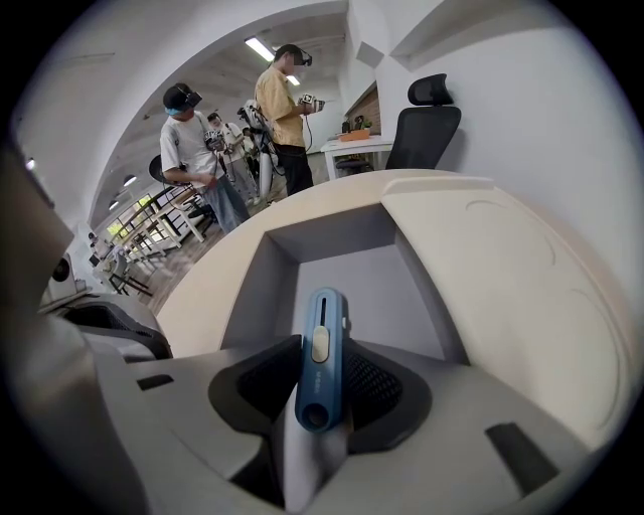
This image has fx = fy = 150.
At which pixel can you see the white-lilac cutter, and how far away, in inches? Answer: I don't see the white-lilac cutter anywhere in the frame.
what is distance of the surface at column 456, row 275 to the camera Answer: Maybe 2.4 inches.
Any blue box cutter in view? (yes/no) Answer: Yes
